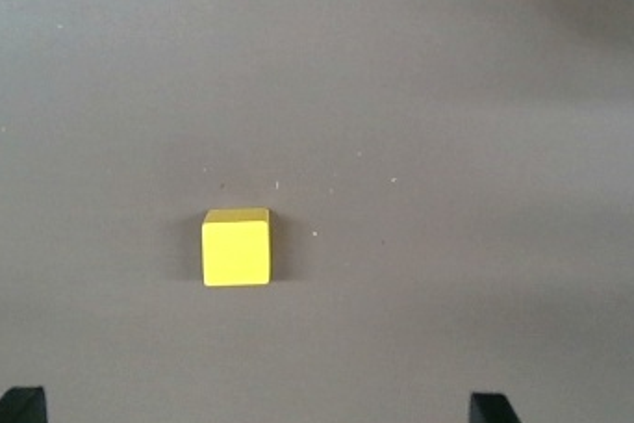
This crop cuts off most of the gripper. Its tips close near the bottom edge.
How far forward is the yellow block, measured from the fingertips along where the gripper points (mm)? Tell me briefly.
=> Around 371 millimeters to go.
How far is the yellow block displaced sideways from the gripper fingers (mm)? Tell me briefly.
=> Something like 42 millimeters to the left.
